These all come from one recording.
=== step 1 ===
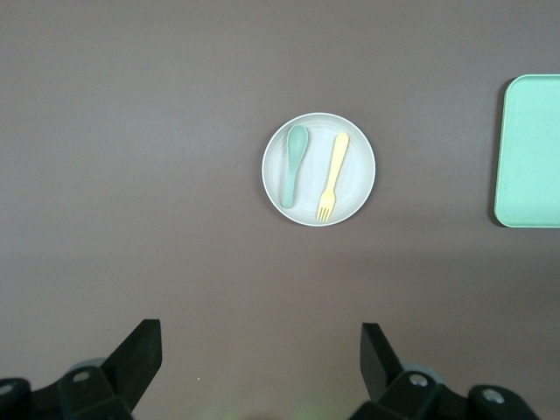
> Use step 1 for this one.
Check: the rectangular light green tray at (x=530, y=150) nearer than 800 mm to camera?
yes
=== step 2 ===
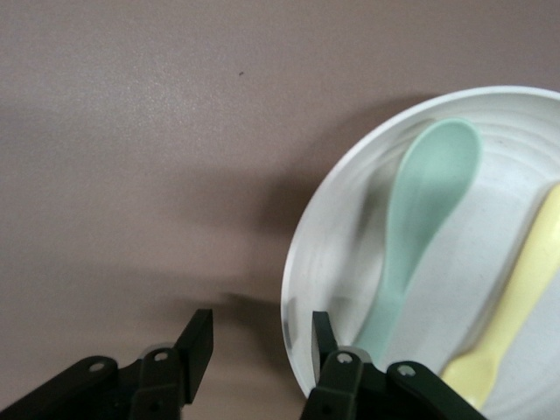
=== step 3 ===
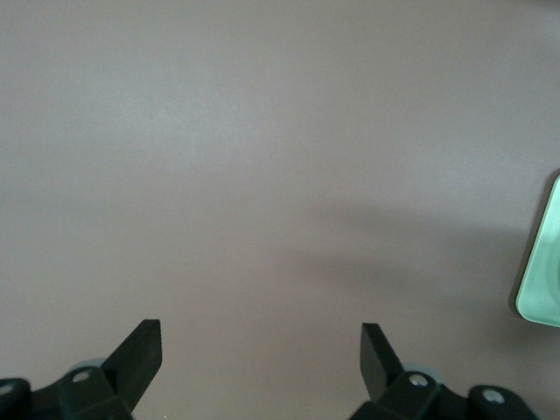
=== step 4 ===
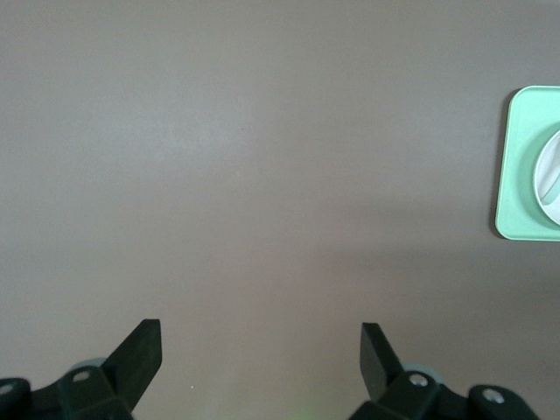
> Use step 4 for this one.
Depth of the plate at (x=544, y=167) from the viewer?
Estimated at 586 mm.
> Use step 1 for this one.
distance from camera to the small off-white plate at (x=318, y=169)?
Depth: 623 mm.
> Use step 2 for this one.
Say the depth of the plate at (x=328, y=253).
The depth is 174 mm.
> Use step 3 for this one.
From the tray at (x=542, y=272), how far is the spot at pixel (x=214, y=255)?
The distance is about 555 mm.
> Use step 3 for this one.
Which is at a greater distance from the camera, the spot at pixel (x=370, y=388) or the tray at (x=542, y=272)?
The tray at (x=542, y=272), I'd say.
